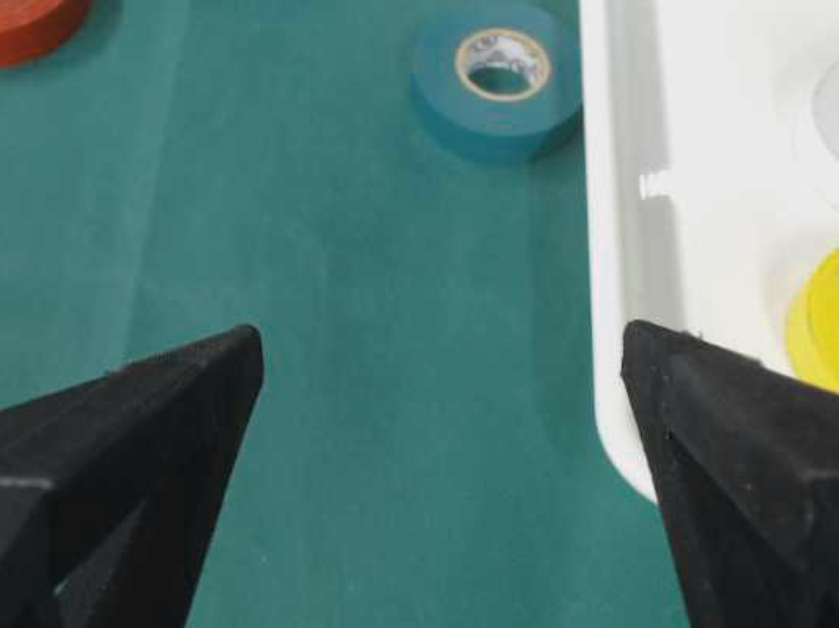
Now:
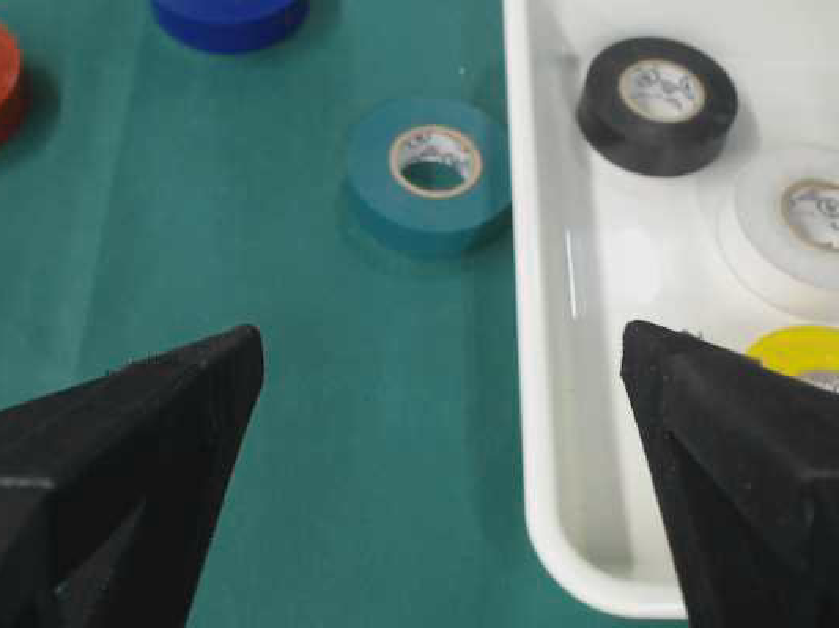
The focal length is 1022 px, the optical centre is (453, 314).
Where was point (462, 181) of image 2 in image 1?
[529, 86]
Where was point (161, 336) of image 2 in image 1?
[224, 236]
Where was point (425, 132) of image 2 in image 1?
[492, 36]
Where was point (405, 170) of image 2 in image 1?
[471, 74]
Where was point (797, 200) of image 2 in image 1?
out of view
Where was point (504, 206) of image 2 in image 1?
[574, 111]
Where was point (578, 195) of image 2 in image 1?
[649, 102]
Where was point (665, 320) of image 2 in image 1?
[736, 230]
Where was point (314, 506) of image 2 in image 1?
[377, 407]
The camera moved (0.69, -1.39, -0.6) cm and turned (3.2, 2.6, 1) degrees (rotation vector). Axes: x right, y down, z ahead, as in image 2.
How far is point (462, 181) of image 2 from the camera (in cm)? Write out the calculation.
Same point in image 1: (529, 86)
Lens distortion: small
With the camera's turn undone = (529, 86) rotated by (-3.2, -2.6, -1) degrees = (478, 145)
Disparity in y = 145 − 181 = -36 px
Pixels from centre = 145 − 314 = -169 px
Depth = (focal length × move down − pixels from centre × move ahead) / disparity = (1022 × (-1.39) − (-169) × (-0.6)) / (-36) = (-1420.58 − 101.4) / (-36) = -1521.98 / (-36) = 42.3 cm
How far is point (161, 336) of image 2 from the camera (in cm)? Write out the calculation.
Same point in image 1: (224, 236)
Lens distortion: small
With the camera's turn undone = (224, 236) rotated by (-3.2, -2.6, -1) degrees = (175, 297)
Disparity in y = 297 − 336 = -39 px
Pixels from centre = 297 − 314 = -17 px
Depth = (focal length × move down − pixels from centre × move ahead) / disparity = (1022 × (-1.39) − (-17) × (-0.6)) / (-39) = (-1420.58 − 10.2) / (-39) = -1430.78 / (-39) = 36.7 cm
